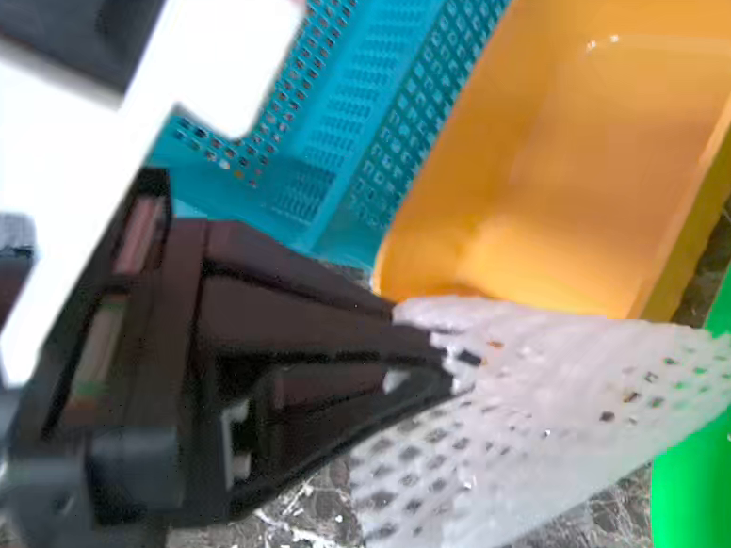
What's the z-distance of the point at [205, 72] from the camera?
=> 11.5 centimetres
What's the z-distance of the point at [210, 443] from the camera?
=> 15.9 centimetres
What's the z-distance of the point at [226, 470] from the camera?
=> 16.8 centimetres
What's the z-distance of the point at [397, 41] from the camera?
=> 53.9 centimetres
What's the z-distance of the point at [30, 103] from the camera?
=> 11.5 centimetres
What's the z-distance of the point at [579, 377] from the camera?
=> 16.3 centimetres
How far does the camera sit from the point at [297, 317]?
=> 16.1 centimetres
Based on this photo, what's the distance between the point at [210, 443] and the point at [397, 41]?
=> 44.5 centimetres
